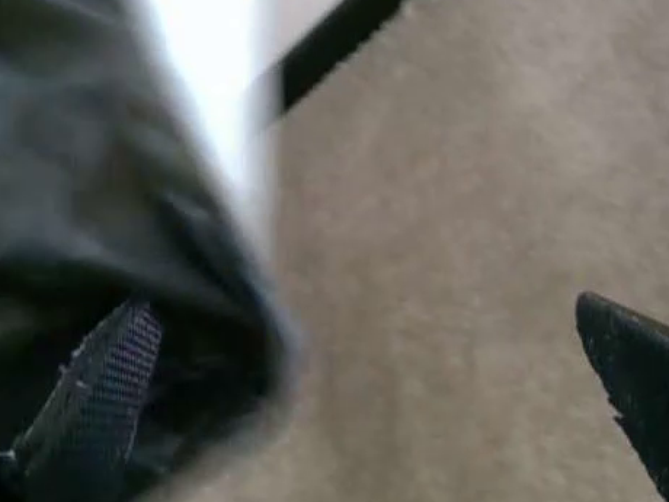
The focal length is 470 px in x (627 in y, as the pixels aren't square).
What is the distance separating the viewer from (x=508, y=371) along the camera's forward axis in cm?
38.1

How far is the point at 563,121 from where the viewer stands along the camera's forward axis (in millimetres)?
417

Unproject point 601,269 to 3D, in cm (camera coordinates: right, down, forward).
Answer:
(20.1, 1.1, 36.6)

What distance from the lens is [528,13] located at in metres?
0.466

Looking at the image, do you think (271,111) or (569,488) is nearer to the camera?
(569,488)

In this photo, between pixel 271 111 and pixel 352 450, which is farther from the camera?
pixel 271 111

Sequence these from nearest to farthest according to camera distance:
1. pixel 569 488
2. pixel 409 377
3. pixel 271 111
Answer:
1. pixel 569 488
2. pixel 409 377
3. pixel 271 111

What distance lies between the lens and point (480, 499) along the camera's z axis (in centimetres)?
36.3

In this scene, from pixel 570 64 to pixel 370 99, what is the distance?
205 mm

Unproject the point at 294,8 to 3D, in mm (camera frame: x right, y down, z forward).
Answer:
(-47, -204, 537)

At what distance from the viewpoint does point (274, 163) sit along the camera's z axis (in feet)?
1.999

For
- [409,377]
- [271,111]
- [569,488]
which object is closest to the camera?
[569,488]

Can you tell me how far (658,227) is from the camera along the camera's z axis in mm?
354

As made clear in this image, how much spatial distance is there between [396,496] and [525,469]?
10.7 cm

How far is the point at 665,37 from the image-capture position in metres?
0.392

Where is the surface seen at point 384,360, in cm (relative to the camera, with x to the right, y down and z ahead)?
(4.6, 7.7, 44.3)

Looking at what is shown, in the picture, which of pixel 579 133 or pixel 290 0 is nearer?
pixel 579 133

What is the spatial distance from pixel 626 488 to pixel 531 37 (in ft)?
0.991

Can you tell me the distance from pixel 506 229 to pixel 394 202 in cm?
11.5

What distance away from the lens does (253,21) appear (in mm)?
535

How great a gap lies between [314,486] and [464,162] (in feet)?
0.894

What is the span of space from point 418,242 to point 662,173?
19.4 cm

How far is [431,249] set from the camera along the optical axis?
0.450 meters
